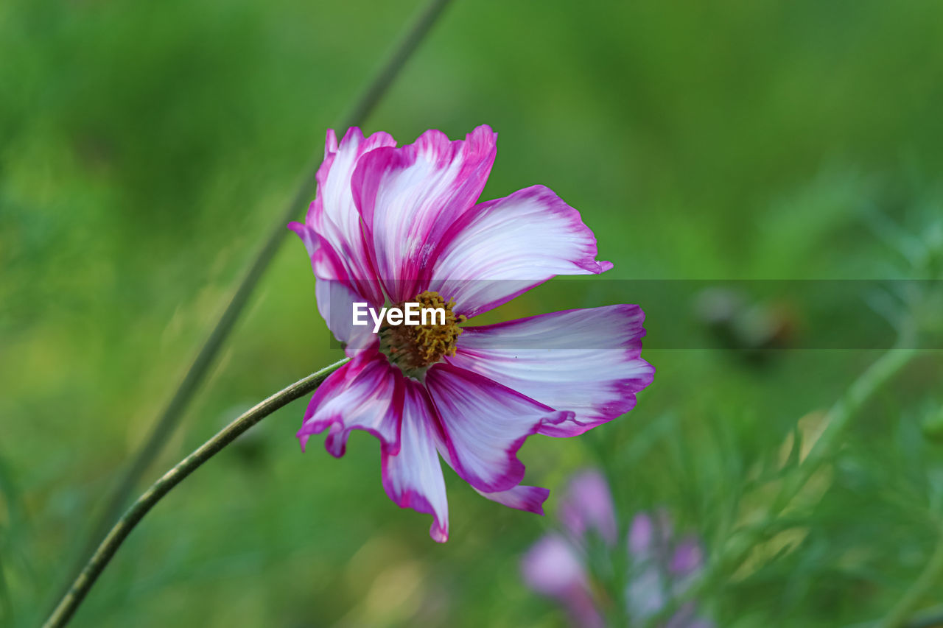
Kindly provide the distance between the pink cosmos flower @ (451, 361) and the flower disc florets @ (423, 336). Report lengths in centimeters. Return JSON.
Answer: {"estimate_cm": 1.0}
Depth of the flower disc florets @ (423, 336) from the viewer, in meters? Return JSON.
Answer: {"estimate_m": 0.193}
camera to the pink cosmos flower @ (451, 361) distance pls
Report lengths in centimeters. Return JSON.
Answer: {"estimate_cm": 20.1}
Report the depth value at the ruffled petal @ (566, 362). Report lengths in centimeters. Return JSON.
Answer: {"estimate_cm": 19.2}
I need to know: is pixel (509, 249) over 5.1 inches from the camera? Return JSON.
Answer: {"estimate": true}
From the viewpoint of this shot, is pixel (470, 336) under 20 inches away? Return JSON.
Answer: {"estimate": true}
